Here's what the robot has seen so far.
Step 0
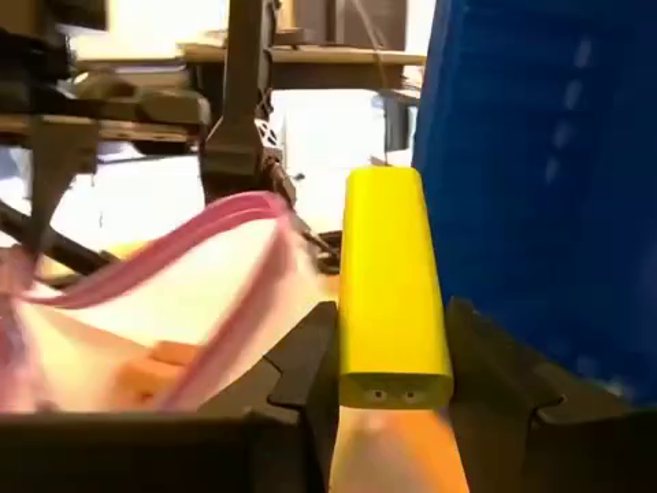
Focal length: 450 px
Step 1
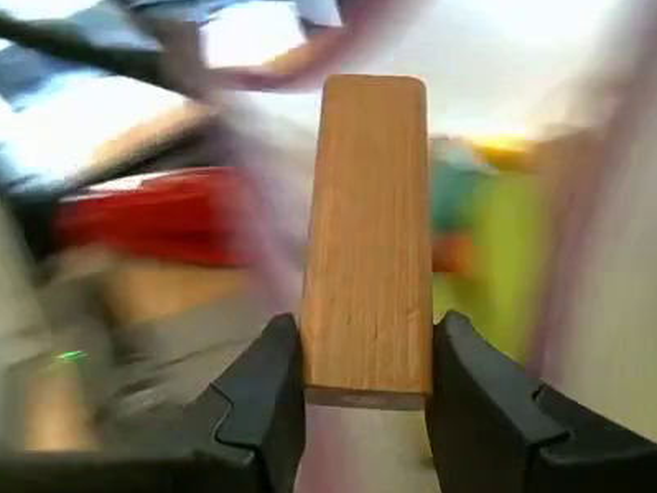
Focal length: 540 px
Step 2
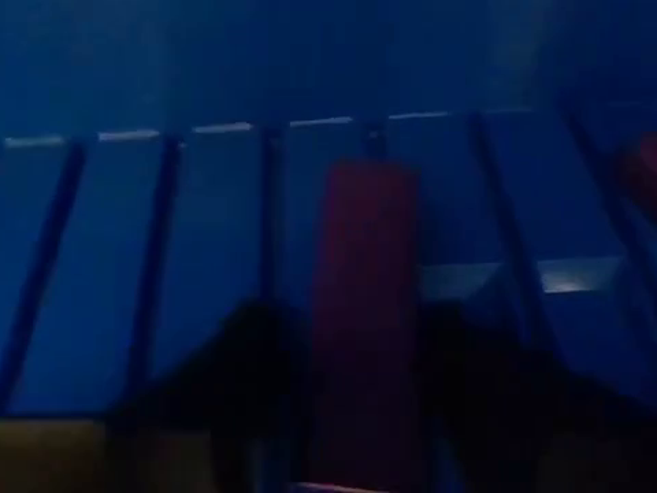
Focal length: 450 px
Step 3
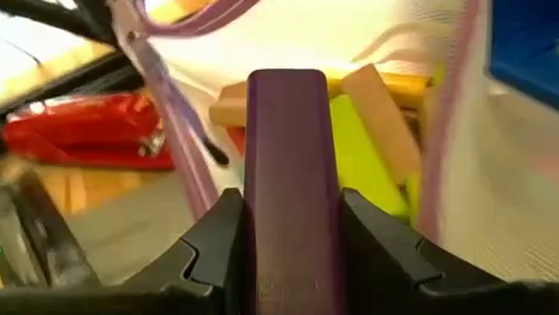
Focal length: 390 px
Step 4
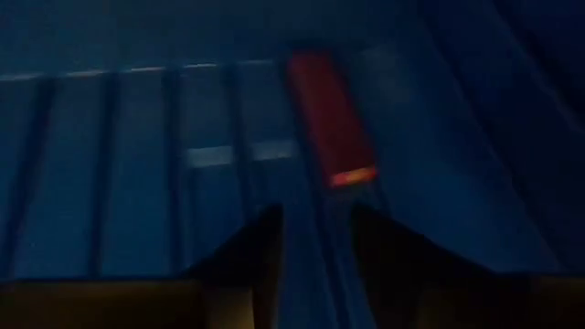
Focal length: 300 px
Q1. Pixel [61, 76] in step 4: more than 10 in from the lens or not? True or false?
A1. False.

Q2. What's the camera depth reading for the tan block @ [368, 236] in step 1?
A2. Approximately 4.3 in.

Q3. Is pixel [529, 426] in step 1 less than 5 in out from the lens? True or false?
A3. True.

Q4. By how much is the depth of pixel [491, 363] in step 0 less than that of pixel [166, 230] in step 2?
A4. 1.9 in.

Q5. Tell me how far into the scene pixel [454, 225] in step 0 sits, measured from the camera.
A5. Approximately 14.1 in.

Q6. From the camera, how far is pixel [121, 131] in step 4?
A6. Approximately 5.8 in.

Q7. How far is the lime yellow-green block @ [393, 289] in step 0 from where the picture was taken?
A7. Approximately 4.0 in.

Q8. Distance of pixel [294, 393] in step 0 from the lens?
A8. Approximately 2.5 in.

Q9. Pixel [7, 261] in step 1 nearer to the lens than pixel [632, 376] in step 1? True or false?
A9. False.

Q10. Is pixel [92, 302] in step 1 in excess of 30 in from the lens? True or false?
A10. False.

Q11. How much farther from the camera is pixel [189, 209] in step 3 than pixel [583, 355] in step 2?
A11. 7.5 in.

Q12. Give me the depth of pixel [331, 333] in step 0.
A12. Approximately 3.4 in.

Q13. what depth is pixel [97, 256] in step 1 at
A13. Approximately 16.0 in.

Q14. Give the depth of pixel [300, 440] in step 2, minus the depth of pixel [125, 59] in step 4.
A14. -2.7 in.

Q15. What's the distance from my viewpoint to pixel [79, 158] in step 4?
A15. Approximately 5.5 in.

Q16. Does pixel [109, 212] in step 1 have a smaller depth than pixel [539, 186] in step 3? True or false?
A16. False.

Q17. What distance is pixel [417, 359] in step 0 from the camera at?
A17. Approximately 3.4 in.

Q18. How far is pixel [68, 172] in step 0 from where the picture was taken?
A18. Approximately 8.6 in.

